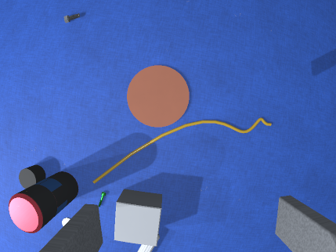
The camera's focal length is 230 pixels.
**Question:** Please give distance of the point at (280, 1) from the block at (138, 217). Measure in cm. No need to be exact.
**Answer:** Around 44 centimetres

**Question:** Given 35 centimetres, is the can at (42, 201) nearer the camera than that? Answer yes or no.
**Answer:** Yes

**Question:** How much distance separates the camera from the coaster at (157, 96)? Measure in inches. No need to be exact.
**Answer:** Around 14 inches

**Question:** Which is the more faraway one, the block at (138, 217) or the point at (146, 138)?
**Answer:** The point at (146, 138)

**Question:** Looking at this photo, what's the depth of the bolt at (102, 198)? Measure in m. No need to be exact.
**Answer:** Around 0.35 metres

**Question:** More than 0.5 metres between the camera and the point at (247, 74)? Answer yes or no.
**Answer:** No

